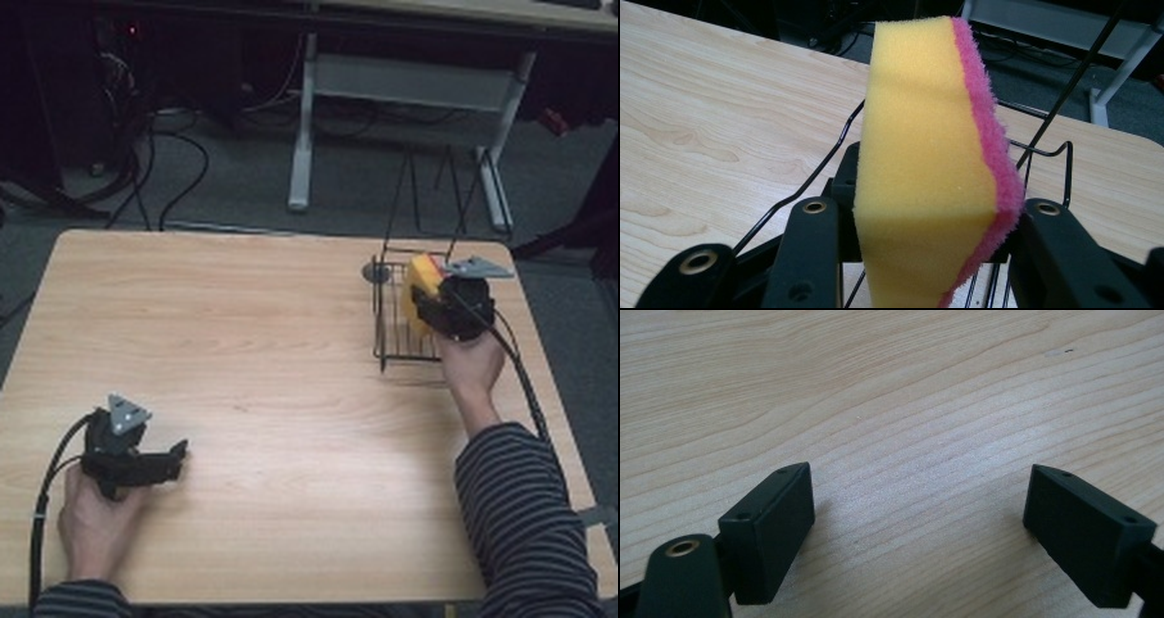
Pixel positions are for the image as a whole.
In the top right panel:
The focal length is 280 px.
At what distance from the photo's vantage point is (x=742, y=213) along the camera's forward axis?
199mm

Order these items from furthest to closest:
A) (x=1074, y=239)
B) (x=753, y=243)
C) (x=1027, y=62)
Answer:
(x=1027, y=62) > (x=753, y=243) > (x=1074, y=239)

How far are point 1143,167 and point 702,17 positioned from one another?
1576 millimetres

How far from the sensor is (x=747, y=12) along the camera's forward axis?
130.5 centimetres

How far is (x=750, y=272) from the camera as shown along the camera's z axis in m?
0.07

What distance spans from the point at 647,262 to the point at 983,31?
1.96 meters

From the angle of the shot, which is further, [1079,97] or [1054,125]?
[1079,97]

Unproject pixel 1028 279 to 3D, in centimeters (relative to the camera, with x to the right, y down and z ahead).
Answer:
(3.5, 3.1, 6.9)

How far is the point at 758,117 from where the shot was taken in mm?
265

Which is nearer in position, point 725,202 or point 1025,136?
point 725,202

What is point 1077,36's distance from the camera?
49.22 inches

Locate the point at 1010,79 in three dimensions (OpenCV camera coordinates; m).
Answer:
(0.650, -0.411, 1.504)

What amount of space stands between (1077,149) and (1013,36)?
172.9cm

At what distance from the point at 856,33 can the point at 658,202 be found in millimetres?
1675

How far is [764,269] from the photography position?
0.227 ft

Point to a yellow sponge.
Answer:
(922, 148)

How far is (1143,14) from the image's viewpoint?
1.13m

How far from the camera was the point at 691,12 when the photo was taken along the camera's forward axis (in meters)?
1.22
